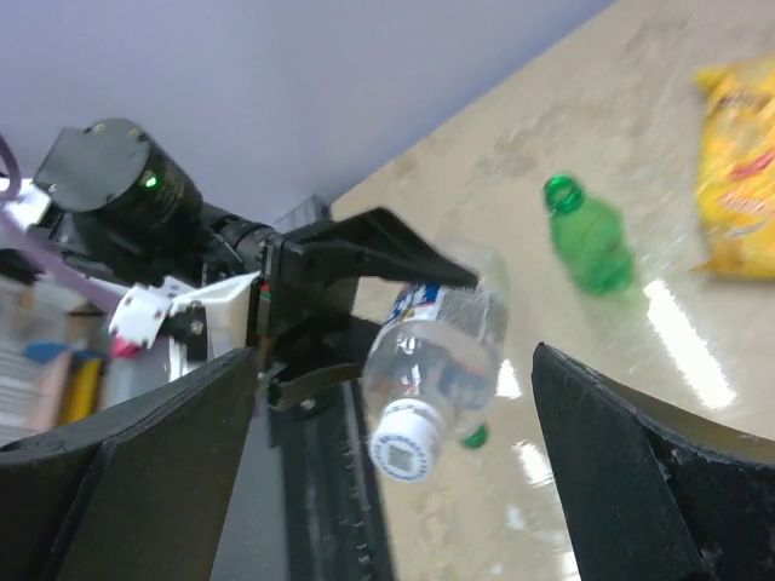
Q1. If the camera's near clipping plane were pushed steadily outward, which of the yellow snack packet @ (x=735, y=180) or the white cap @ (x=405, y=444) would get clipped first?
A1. the white cap

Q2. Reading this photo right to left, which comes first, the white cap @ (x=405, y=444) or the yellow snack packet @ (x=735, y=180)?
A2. the yellow snack packet

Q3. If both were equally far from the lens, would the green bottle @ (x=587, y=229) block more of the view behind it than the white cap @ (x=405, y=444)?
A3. yes

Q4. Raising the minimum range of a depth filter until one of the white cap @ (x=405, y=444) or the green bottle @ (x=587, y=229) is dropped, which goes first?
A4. the white cap

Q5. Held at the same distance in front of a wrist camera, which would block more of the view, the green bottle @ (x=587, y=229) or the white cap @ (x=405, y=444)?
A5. the green bottle

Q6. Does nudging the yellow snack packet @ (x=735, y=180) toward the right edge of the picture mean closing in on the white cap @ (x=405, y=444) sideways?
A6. no

